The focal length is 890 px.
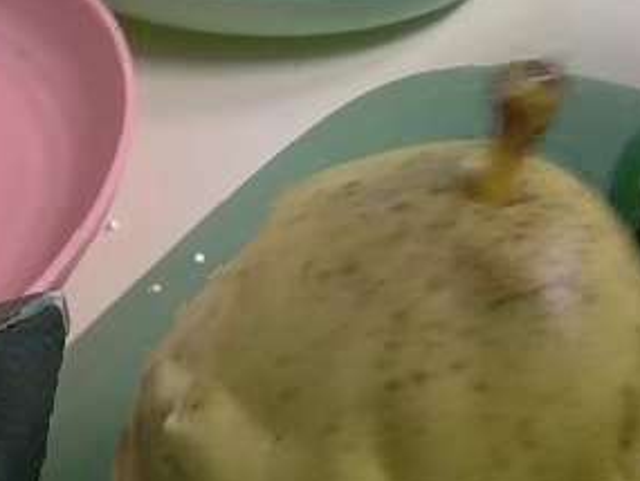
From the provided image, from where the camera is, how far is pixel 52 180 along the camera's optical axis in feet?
0.664

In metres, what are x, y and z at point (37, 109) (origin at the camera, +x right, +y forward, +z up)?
(-0.071, 0.221, 0.033)

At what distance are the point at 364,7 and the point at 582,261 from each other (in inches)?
6.97

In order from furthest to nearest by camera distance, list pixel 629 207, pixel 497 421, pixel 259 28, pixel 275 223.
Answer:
1. pixel 259 28
2. pixel 629 207
3. pixel 275 223
4. pixel 497 421

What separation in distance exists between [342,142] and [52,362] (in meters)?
0.137

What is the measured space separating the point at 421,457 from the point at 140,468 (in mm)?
32

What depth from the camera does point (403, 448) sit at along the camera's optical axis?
0.071 metres

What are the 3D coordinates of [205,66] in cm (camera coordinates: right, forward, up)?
(-3.2, 24.9, 4.9)

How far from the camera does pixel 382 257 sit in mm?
79

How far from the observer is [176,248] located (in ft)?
0.640

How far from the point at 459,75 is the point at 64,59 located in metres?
0.107

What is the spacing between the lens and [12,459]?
83 millimetres

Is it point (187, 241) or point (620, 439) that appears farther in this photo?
point (187, 241)

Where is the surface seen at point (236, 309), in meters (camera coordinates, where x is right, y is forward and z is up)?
(-0.008, 0.085, -0.007)

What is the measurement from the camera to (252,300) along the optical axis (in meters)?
0.084

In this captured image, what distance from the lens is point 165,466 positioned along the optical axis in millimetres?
82

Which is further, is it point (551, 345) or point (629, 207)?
point (629, 207)

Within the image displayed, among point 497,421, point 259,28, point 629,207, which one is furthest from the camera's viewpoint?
point 259,28

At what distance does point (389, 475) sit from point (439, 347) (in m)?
0.011

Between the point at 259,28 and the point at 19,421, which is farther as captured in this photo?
the point at 259,28

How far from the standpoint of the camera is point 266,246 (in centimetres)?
8.9

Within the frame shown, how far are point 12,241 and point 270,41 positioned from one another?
104 mm

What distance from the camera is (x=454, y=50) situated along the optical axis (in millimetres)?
262
